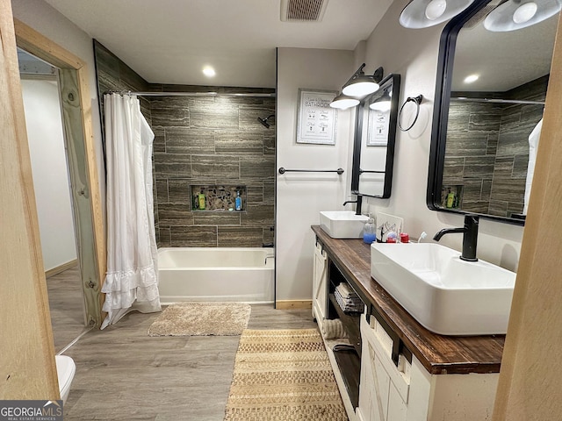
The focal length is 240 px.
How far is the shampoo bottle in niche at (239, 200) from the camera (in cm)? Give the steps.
Edge pixels: (238, 190), (238, 211)
Actual size ≈ 27.5 cm
Size in pixels = 211 - 190 = 21 px
Distance = focal length × actual size / size in pixels = 240 × 27.5 / 21 = 314.3 cm
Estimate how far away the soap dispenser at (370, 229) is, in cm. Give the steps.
Edge pixels: (369, 214), (369, 244)
Actual size ≈ 20.5 cm
Size in pixels = 244 - 214 = 30 px
Distance = focal length × actual size / size in pixels = 240 × 20.5 / 30 = 164.0 cm
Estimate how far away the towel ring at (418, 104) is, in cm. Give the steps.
Edge pixels: (414, 96), (405, 132)
Actual size ≈ 21.0 cm
Size in pixels = √((414 - 405)² + (132 - 96)²) = 37 px
Distance = focal length × actual size / size in pixels = 240 × 21.0 / 37 = 136.2 cm
